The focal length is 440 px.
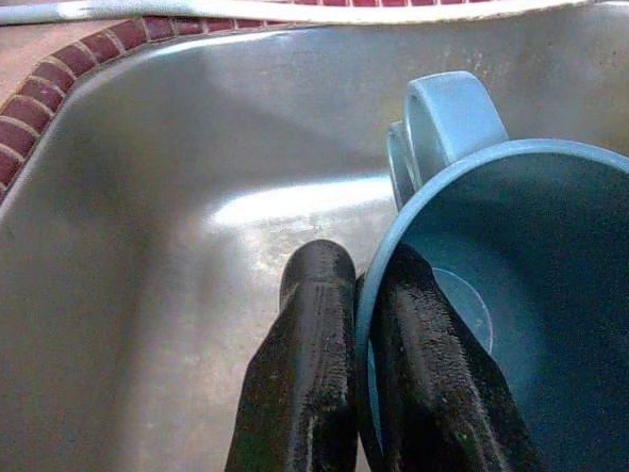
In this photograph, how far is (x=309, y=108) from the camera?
302 mm

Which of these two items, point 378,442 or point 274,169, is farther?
point 274,169

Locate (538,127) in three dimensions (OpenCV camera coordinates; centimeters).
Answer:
(17.7, -8.6, 33.1)

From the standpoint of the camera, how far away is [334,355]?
6.2 cm

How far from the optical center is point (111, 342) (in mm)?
226

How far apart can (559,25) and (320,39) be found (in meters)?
0.157

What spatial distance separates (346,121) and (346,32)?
0.065 meters

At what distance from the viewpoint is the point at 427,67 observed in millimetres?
287

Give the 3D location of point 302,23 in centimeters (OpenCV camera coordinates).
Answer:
(-0.7, -13.0, 26.0)

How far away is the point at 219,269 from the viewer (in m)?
0.318

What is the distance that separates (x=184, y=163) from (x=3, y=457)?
193 mm

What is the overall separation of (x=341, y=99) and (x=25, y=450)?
0.256m

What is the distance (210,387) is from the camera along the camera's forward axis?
262mm

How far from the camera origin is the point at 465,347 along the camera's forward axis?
2.48 inches

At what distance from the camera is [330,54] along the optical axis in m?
0.275

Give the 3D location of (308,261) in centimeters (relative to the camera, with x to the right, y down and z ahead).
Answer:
(-0.1, 0.5, 8.2)

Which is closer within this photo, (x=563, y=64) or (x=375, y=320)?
(x=375, y=320)

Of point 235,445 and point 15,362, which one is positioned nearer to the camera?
point 235,445

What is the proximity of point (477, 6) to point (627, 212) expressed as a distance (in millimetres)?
229

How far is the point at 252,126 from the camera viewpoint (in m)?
0.305

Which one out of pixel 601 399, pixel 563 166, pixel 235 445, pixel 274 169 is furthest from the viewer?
pixel 274 169

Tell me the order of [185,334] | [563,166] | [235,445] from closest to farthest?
[235,445] < [563,166] < [185,334]

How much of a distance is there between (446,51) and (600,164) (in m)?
0.237
